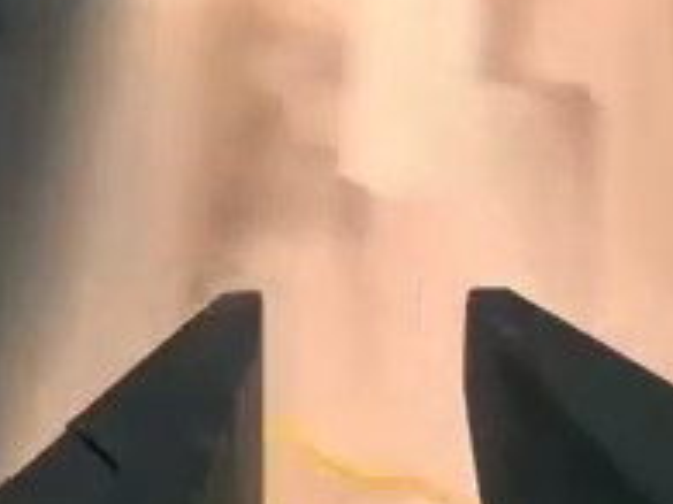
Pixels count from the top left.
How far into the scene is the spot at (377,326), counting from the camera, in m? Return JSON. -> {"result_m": 0.374}
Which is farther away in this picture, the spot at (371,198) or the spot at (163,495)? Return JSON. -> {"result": "spot at (371,198)"}
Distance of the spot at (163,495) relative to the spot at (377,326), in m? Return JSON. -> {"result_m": 0.309}
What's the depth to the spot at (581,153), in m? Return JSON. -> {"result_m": 0.392}
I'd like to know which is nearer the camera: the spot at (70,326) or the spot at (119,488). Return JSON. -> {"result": "spot at (119,488)"}
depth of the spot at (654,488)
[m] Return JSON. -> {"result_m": 0.071}
